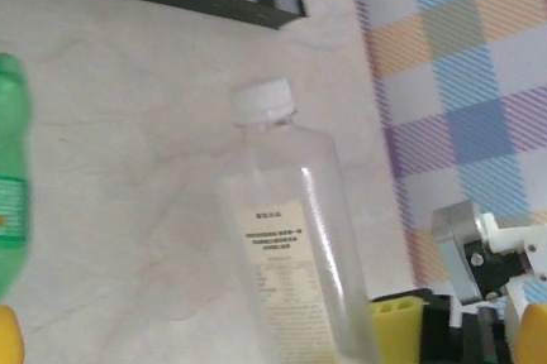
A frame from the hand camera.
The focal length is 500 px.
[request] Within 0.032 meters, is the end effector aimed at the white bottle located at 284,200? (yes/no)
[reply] no
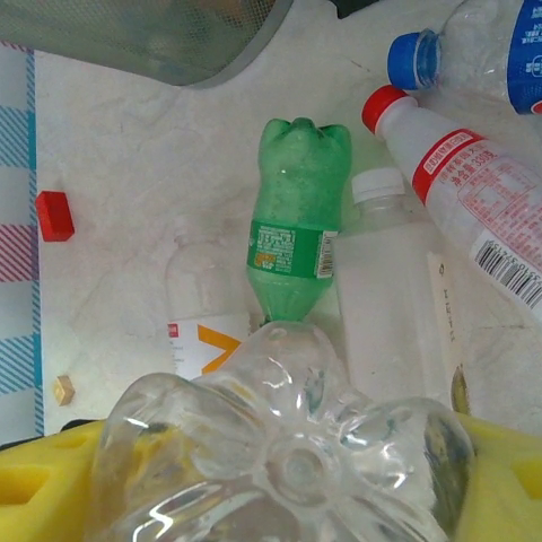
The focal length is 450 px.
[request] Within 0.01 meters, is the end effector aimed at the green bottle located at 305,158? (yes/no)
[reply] no
